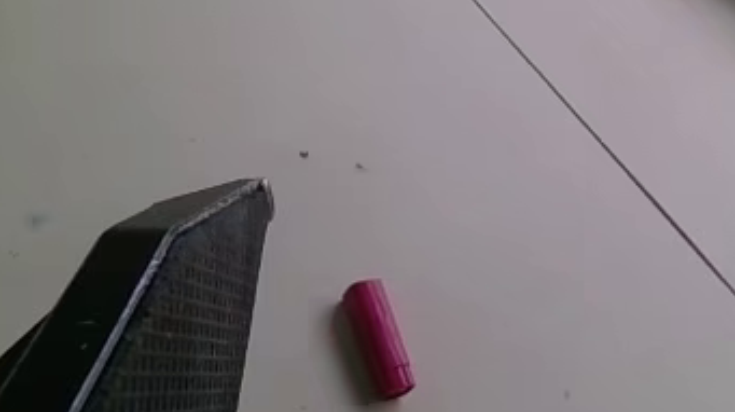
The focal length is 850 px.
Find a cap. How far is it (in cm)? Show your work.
Position in the image: (378, 339)
Endpoints: (356, 281), (399, 398)
Span in pixels = sqrt((399 - 356)**2 + (398 - 281)**2) = 125 px
True span ~ 3.3 cm
Depth = focal length * true span / span in pixels = 850 * 3.3 / 125 = 22.4 cm
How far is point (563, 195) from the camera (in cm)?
31.2
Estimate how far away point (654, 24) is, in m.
0.426
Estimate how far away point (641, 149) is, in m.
0.352
